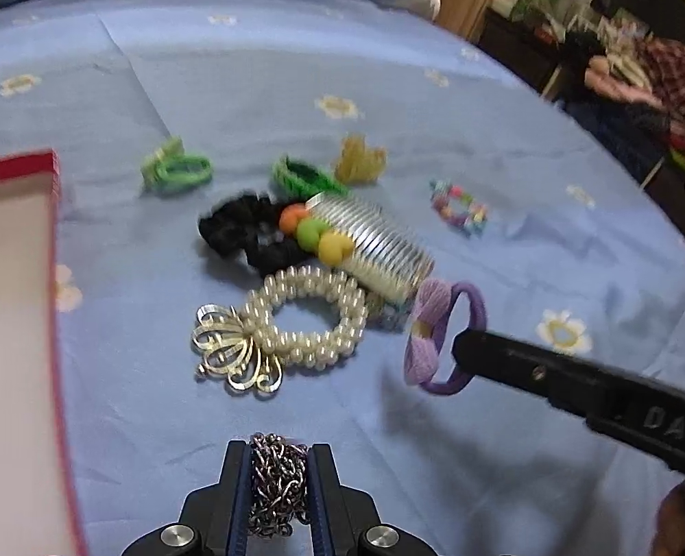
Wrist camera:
depth from camera for the spot at pixel (125, 400)
No need to be exact. Don't use digits.
One hundred fifty-three millimetres.
How much deeper does the spot at pixel (89, 214) sit in the image than the spot at pixel (79, 323)? No need to be exact. Don't use digits.
Fifty-one millimetres.
Am I right that the spot at pixel (360, 447) is closer to the camera than the spot at pixel (488, 384), or not? Write 1 for yes and 0 for no.
1
Check which of the spot at pixel (532, 413) and the spot at pixel (95, 525) is farther from the camera.
The spot at pixel (532, 413).
how far is it the spot at pixel (360, 447) to the spot at pixel (89, 214)
No need to be exact. Don't use digits.
Two hundred one millimetres.
